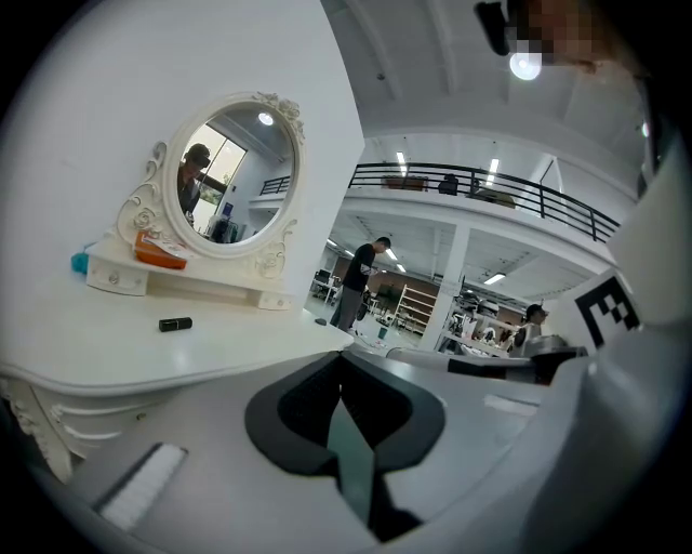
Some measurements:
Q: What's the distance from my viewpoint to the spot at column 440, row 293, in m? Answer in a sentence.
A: The spot at column 440, row 293 has a depth from the camera of 2.14 meters.
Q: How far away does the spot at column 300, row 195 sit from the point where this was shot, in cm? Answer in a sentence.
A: The depth of the spot at column 300, row 195 is 70 centimeters.
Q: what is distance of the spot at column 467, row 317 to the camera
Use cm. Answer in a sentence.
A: Measured from the camera, the spot at column 467, row 317 is 199 centimeters away.
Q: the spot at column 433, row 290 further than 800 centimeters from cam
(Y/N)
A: N
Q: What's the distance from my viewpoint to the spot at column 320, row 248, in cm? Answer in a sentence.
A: Seen from the camera, the spot at column 320, row 248 lies at a depth of 103 centimeters.
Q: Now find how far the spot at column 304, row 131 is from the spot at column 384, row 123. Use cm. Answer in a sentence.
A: Measured point to point, the spot at column 384, row 123 and the spot at column 304, row 131 are 406 centimeters apart.
